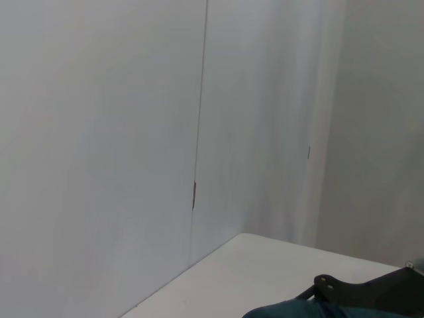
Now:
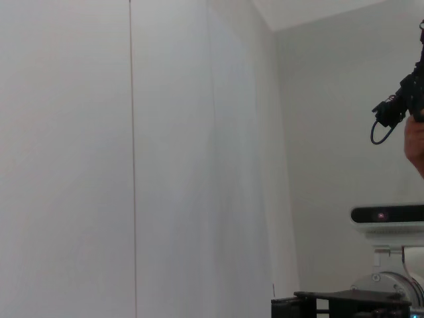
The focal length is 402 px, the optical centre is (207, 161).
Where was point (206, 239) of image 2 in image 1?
[263, 99]
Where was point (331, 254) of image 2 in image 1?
[369, 123]
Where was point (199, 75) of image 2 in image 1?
out of view
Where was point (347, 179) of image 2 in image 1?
[410, 46]
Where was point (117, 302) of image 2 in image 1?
[179, 160]
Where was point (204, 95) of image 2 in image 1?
out of view
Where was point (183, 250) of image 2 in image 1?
[242, 110]
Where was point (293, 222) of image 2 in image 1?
[336, 85]
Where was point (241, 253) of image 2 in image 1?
[289, 115]
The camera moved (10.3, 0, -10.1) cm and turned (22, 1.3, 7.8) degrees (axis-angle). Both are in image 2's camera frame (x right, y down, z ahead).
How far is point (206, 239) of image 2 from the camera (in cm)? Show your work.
Same point in image 1: (263, 99)
Lens distortion: small
Corrected for the turn = (263, 99) rotated by (-22, -1.3, -7.8) degrees = (256, 248)
Shift in x = 256 − 206 = 50 px
Pixels from centre = 256 − 207 = 49 px
Depth = (focal length × move right − pixels from centre × move ahead) ÷ shift = (402 × 10.3 − 49 × (-10.1)) ÷ 50 = (4140.6 − (-494.9)) ÷ 50 = 4635.5 ÷ 50 = 92.7 cm
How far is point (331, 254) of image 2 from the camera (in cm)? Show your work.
Same point in image 1: (369, 123)
Lens distortion: small
Corrected for the turn = (369, 123) rotated by (-22, -1.3, -7.8) degrees = (367, 258)
Shift in x = 367 − 331 = 36 px
Pixels from centre = 367 − 207 = 160 px
Depth = (focal length × move right − pixels from centre × move ahead) ÷ shift = (402 × 10.3 − 160 × (-10.1)) ÷ 36 = (4140.6 − (-1616)) ÷ 36 = 5756.6 ÷ 36 = 159.9 cm
